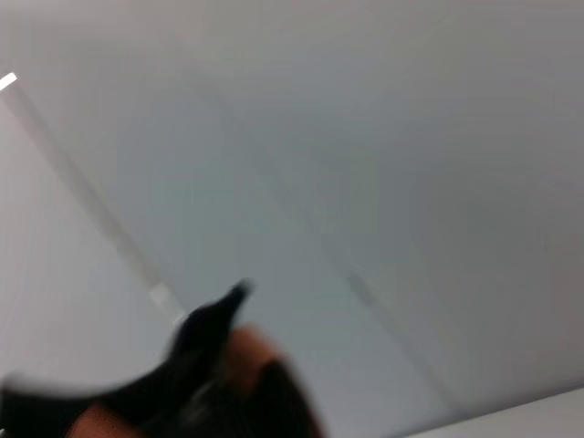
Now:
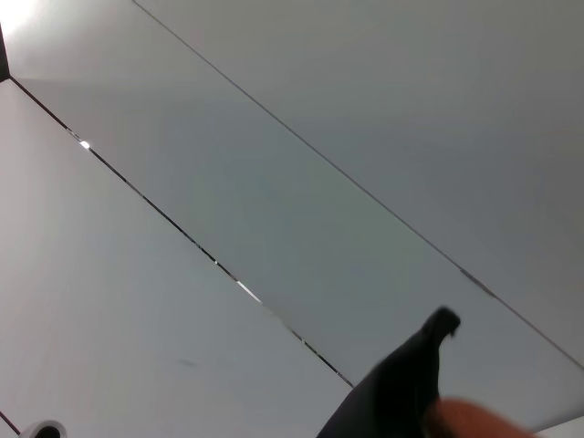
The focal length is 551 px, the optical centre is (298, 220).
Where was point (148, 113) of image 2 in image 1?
[59, 67]
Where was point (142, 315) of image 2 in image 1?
[13, 277]
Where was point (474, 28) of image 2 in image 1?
[392, 51]
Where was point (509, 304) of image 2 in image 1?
[381, 316]
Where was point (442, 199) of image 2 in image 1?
[338, 207]
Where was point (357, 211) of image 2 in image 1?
[257, 206]
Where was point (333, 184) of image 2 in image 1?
[239, 176]
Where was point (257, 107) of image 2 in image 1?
[176, 84]
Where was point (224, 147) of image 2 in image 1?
[135, 118]
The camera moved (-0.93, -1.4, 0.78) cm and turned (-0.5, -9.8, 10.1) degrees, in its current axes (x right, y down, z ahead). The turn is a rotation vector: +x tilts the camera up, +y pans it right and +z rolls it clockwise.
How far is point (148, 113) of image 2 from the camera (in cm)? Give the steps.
Match in image 1: (59, 67)
Lens distortion: small
Corrected for the turn = (59, 67) rotated by (0.5, 9.8, -10.1) degrees = (142, 105)
Disparity in y = 105 - 113 = -8 px, too small to triangulate
Depth by eye ≈ 86.3 cm
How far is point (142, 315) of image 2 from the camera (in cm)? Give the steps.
Match in image 1: (13, 277)
Lens distortion: small
Corrected for the turn = (13, 277) rotated by (0.5, 9.8, -10.1) degrees = (136, 306)
Disparity in y = 306 - 315 = -9 px, too small to triangulate
Depth by eye ≈ 91.8 cm
